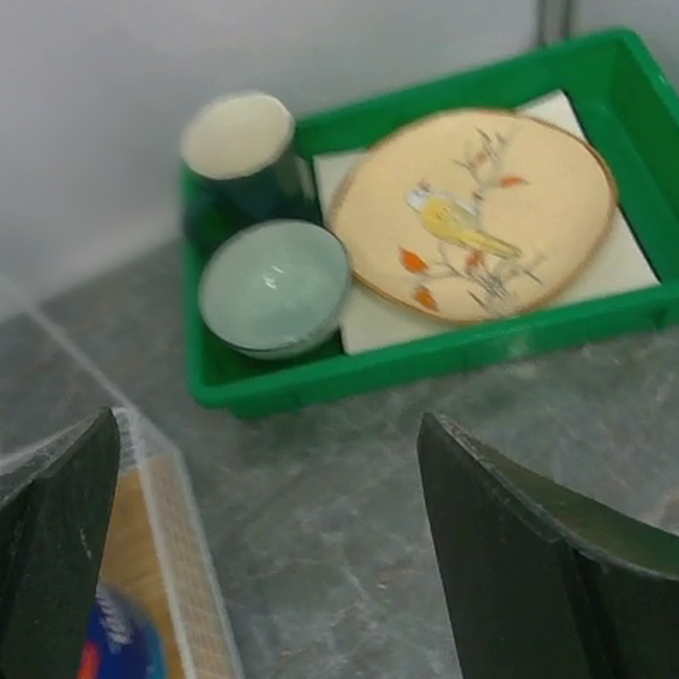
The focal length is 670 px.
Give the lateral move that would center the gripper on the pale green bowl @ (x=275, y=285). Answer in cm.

0.3 centimetres right.

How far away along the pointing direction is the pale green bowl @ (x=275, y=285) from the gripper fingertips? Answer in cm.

26.6 centimetres.

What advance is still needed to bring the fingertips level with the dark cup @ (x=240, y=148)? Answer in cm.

34.5 centimetres.

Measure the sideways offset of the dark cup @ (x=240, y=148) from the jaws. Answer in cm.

2.2 centimetres left.

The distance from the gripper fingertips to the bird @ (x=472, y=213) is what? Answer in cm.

40.5 centimetres.

